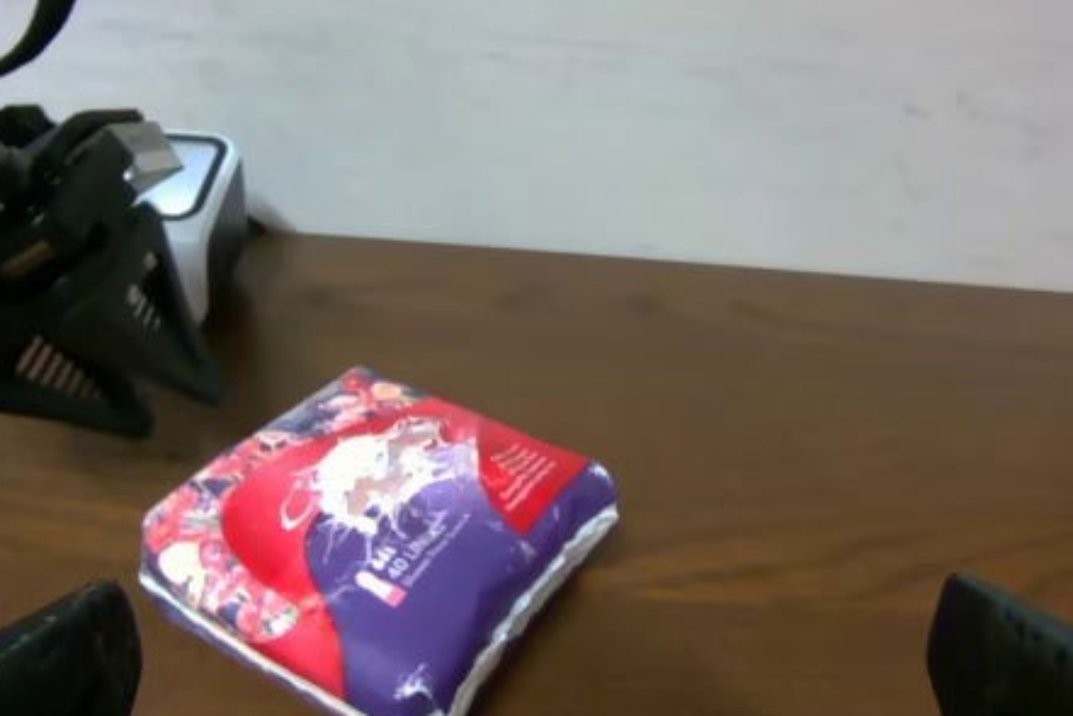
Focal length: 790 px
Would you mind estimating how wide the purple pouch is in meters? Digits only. 0.12
